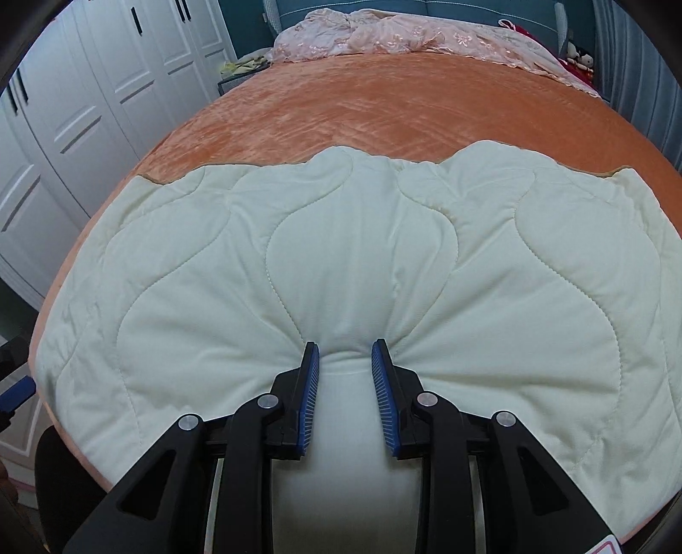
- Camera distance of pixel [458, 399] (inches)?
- ~3.4 in
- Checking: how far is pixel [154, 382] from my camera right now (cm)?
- ~9.8 cm
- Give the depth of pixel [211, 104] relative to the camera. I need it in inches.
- ~25.5 in
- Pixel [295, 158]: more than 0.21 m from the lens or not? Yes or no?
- yes
